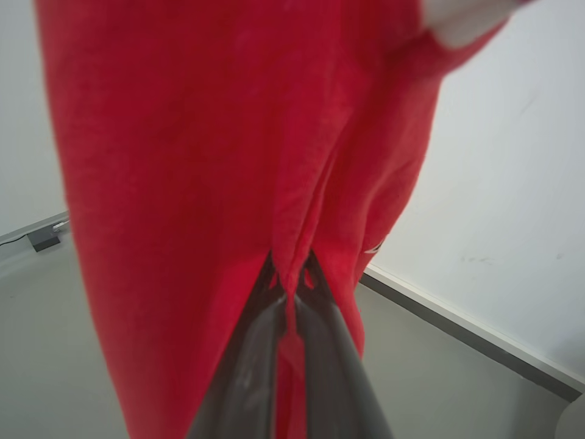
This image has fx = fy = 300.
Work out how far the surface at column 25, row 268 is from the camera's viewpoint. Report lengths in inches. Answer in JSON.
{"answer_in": 29.3}
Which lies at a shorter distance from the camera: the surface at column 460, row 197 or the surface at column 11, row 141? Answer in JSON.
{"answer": "surface at column 460, row 197"}
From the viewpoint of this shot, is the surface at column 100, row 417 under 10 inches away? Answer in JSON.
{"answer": false}
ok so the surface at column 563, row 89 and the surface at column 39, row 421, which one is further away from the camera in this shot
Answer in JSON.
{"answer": "surface at column 39, row 421"}
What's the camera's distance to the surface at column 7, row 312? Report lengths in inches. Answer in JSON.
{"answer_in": 24.9}
